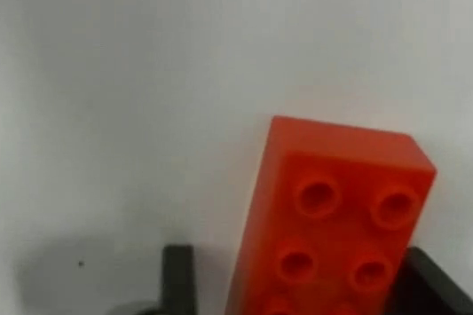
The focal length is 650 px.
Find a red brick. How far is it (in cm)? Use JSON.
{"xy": [329, 253], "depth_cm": 13.7}
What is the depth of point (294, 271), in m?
0.139
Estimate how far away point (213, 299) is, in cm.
16.8
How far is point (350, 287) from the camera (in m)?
0.142
